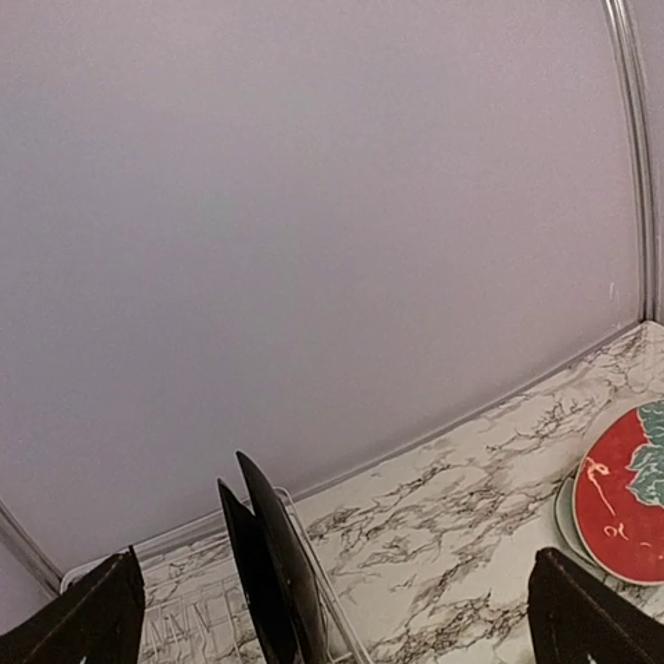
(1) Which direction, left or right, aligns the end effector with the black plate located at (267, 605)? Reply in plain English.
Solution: Relative to the end effector, the black plate located at (267, 605) falls on the left.
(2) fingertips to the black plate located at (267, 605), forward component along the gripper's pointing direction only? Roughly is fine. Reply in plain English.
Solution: The axial distance from the jaws to the black plate located at (267, 605) is 13 cm.
